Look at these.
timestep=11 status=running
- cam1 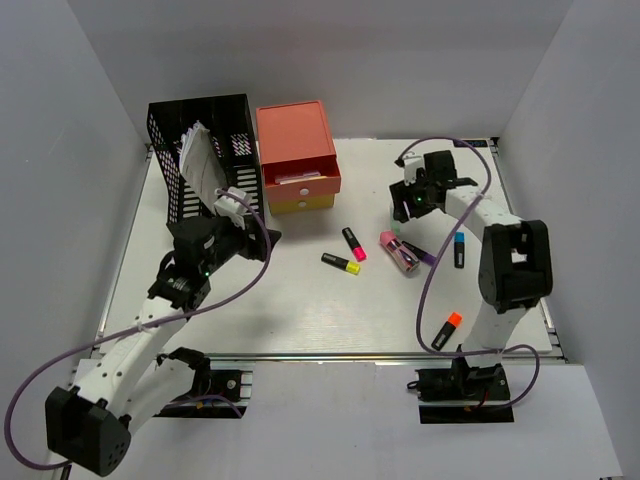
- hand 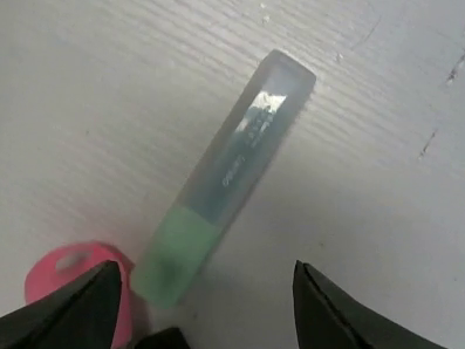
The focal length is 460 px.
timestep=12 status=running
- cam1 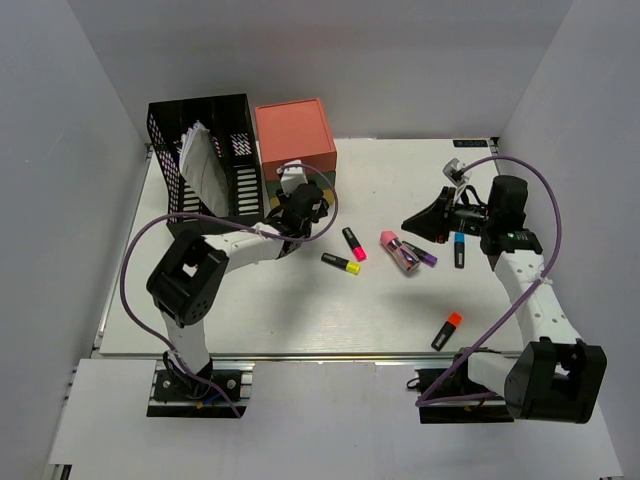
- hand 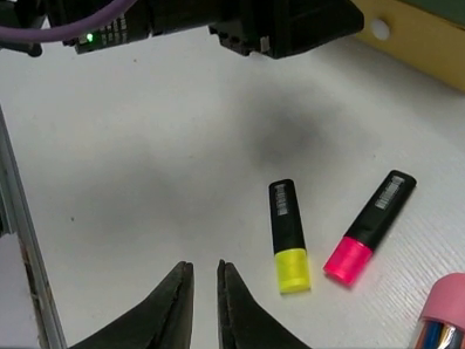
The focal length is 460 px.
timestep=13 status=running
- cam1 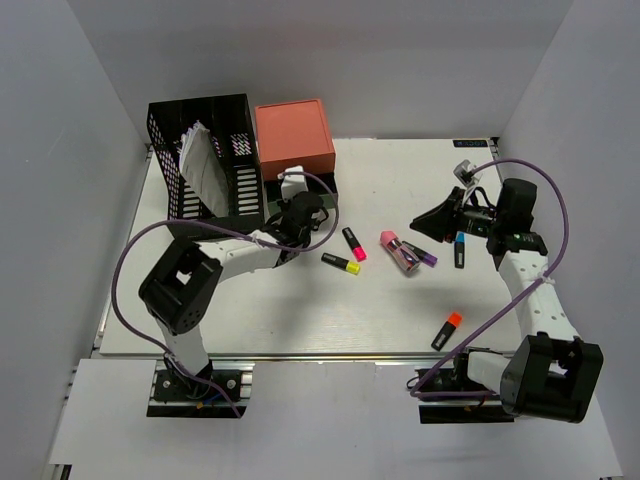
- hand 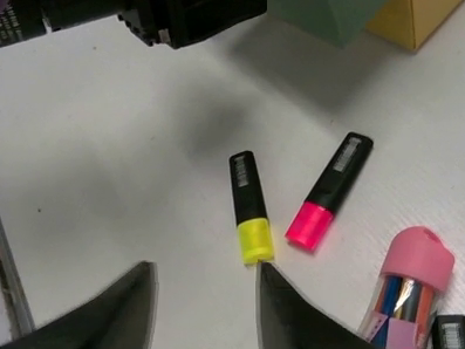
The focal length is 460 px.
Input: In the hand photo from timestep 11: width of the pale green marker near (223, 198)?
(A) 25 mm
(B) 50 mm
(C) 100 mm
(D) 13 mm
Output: A
